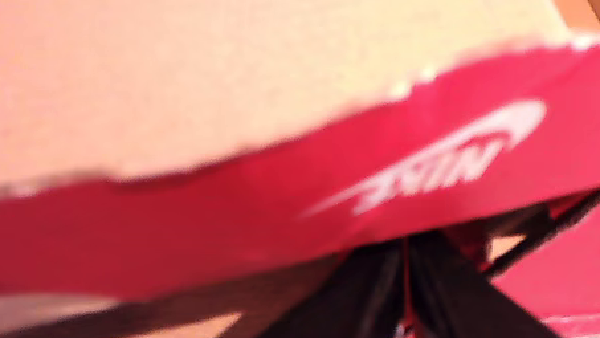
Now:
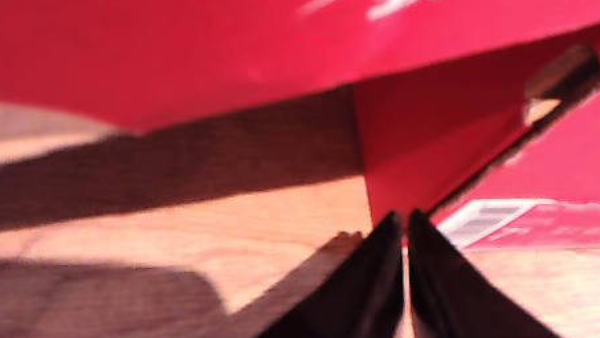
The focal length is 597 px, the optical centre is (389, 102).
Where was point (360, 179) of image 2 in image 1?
hidden
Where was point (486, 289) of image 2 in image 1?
on the gripper
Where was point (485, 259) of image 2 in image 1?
out of view
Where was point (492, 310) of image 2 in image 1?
on the gripper
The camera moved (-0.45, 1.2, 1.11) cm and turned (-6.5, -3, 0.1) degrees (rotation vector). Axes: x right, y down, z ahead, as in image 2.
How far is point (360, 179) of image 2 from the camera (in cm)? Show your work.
Same point in image 1: hidden, so can't triangulate
Depth ≈ 18.3 cm
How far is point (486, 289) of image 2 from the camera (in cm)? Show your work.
Same point in image 1: it moves with the camera, so can't triangulate
Depth ≈ 9.4 cm
